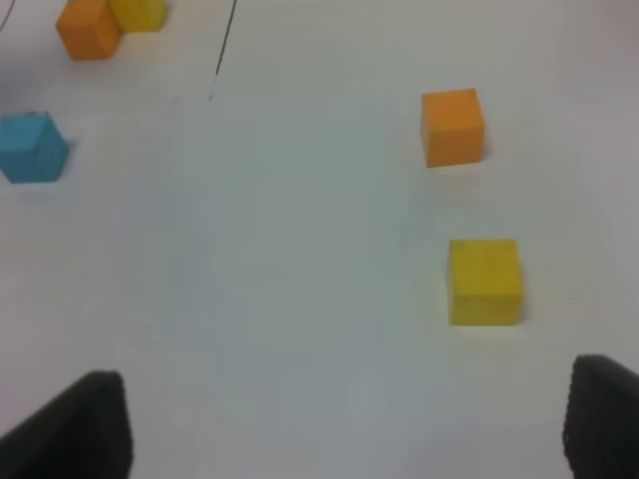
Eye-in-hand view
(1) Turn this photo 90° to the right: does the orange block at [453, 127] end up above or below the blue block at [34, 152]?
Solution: Below.
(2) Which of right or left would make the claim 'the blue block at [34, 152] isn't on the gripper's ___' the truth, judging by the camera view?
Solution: Right.
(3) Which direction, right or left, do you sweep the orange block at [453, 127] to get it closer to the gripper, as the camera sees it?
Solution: Left.
